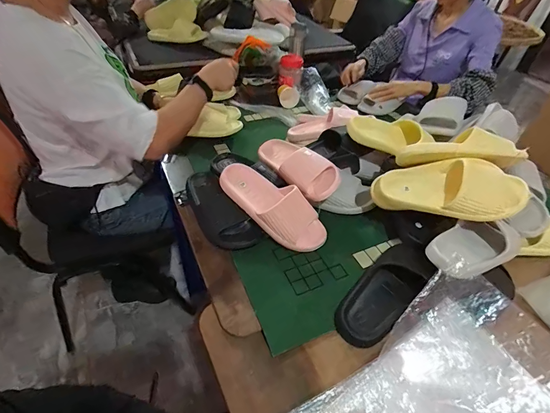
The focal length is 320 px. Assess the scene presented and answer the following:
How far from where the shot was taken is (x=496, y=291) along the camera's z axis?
0.454 meters

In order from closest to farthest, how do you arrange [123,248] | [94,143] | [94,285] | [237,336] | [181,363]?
[237,336]
[94,143]
[123,248]
[181,363]
[94,285]

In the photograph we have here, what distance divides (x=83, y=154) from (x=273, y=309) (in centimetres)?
59.2

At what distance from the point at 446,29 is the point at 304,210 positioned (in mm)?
993

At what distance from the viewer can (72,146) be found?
755 mm

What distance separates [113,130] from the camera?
2.167 ft

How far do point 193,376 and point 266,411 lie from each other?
2.363 ft

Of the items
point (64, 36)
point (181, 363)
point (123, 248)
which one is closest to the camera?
point (64, 36)

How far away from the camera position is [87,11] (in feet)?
3.668

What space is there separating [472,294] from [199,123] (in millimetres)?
740

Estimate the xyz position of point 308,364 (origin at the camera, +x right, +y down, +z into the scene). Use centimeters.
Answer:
(5.4, 25.2, 50.4)

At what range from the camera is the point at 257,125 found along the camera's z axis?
102.2 cm

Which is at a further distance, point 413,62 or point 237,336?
point 413,62

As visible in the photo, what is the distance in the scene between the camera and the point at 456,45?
1.133m

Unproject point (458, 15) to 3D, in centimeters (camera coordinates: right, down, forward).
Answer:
(65.0, -67.7, 111.6)

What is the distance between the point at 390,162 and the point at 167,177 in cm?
56.8

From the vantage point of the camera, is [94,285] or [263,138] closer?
[263,138]

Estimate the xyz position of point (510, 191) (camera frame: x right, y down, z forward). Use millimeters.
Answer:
(431, -27, 576)

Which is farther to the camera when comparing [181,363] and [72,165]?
[181,363]

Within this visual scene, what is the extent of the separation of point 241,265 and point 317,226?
0.594 feet

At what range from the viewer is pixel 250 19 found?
1.389 metres

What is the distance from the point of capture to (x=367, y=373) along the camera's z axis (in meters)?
0.472

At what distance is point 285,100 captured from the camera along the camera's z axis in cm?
112.5
